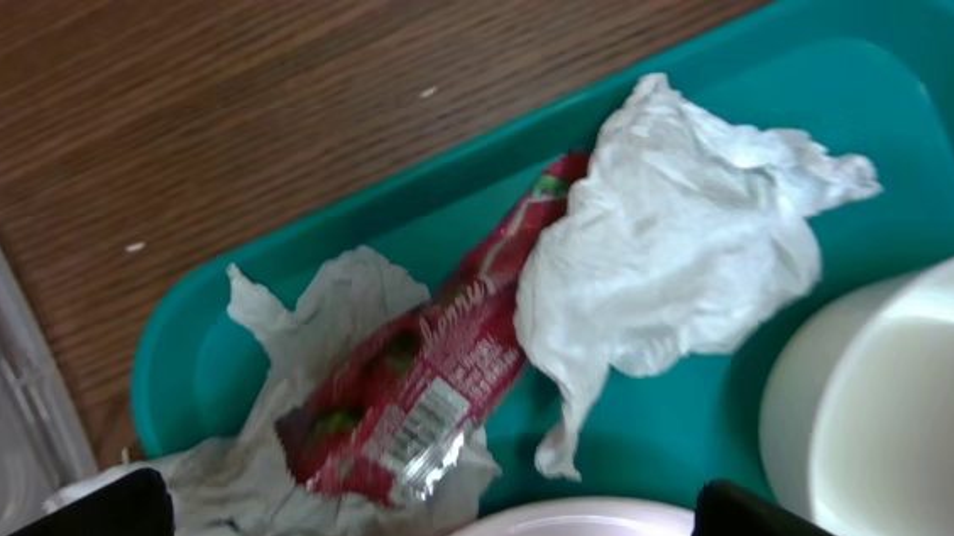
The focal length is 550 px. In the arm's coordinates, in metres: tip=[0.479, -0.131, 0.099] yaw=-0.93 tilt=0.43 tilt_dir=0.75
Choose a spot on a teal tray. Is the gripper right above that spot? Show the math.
Teal tray: at (839, 68)
Going straight down, the gripper lands at: (441, 425)
Gap right in the image: about 0.130 m
Gap up in the image: about 0.111 m
Image right, in the arm's axes = (cos(yaw), sin(yaw)) = (cos(-0.93), sin(-0.93)) = (0.598, -0.802)
Image up, in the arm's axes = (-sin(yaw), cos(yaw)) = (0.802, 0.598)
Move = gap right * image right + gap up * image up = 0.130 * (0.598, -0.802) + 0.111 * (0.802, 0.598) = (0.167, -0.038) m
New position = tip + move = (0.479, -0.131) + (0.167, -0.038) = (0.646, -0.169) m
Length of the move = sqrt(0.167^2 + (-0.038)^2) = 0.171 m
Lined up (within 0.02 m)? 0.171 >= 0.02, so no
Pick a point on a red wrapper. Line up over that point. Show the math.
Red wrapper: at (432, 388)
Going straight down, the gripper lands at: (441, 425)
Gap right in the image: about -0.002 m
Gap up in the image: about 0.010 m
Image right, in the arm's axes = (cos(yaw), sin(yaw)) = (cos(-0.93), sin(-0.93)) = (0.598, -0.802)
Image up, in the arm's axes = (-sin(yaw), cos(yaw)) = (0.802, 0.598)
Move = gap right * image right + gap up * image up = -0.002 * (0.598, -0.802) + 0.010 * (0.802, 0.598) = (0.007, 0.008) m
New position = tip + move = (0.479, -0.131) + (0.007, 0.008) = (0.486, -0.123) m
Length of the move = sqrt(0.007^2 + 0.008^2) = 0.011 m
Lined up to begin with (within 0.02 m)? 0.011 < 0.02, so yes
